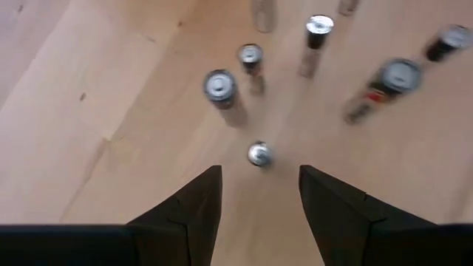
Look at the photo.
| the dark battery at pixel (x=454, y=39) lateral offset from jaws | 7.4 centimeters to the right |
